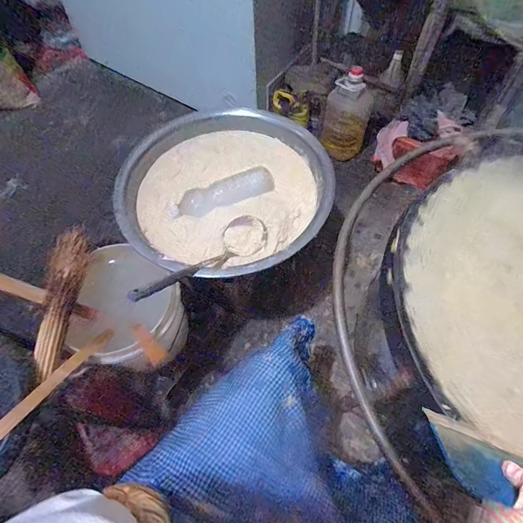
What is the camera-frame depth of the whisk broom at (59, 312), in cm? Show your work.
Edges: (81, 227), (36, 379)
Physical size across the view ≈ 32.8 cm
Size in pixels = √((81 - 36)² + (379 - 227)²) = 159 px
Focal length ≈ 340 px
Distance from the camera = focal length · physical size / size in pixels = 340 · 32.8 / 159 = 70.1 cm
